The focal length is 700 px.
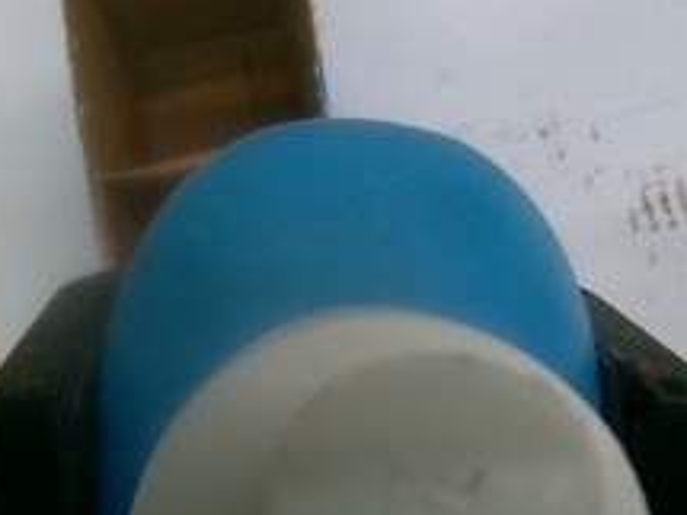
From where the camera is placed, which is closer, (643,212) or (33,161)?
(33,161)

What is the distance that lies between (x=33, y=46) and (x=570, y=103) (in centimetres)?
34.5

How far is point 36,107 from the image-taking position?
0.433 meters

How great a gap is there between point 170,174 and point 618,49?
316 mm

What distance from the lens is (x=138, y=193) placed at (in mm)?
285

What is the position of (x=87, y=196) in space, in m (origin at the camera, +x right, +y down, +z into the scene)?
(-0.167, -0.040, 0.436)

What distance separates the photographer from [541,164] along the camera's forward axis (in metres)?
0.455

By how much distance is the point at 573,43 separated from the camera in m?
0.458

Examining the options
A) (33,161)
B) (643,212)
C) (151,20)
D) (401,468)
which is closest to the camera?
(401,468)

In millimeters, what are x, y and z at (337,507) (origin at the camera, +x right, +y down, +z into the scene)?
(-1, 19, 54)

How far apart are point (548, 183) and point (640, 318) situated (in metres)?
0.102

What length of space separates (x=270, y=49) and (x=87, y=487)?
394 millimetres

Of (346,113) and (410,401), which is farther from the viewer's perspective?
(346,113)

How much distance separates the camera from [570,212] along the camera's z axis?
1.499 ft

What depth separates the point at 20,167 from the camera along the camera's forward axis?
0.433 meters

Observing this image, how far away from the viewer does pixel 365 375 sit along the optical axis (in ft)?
0.194

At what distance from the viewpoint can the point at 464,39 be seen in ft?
1.481

